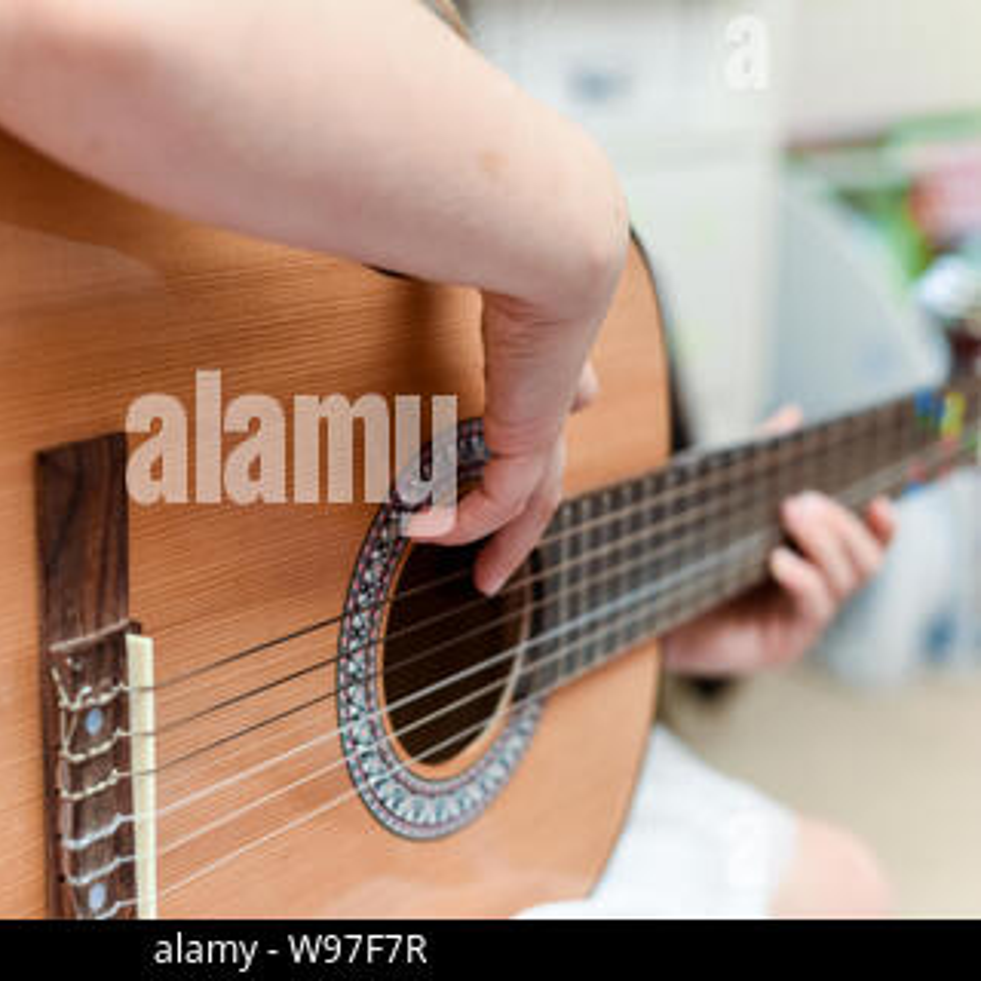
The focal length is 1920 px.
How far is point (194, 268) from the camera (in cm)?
57.0
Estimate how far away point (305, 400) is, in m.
0.606
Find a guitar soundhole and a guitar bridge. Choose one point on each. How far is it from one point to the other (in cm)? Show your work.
Guitar soundhole: pixel (430, 672), depth ≈ 67.4 cm
Guitar bridge: pixel (93, 688), depth ≈ 55.9 cm
Gap in the image plane ≈ 10.7 cm
Depth gap = 67.4 - 55.9 = 11.5 cm
Total distance = sqrt(gap in the image plane^2 + depth gap^2) = sqrt(10.7^2 + 11.5^2) = 15.7 cm
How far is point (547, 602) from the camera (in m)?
0.719
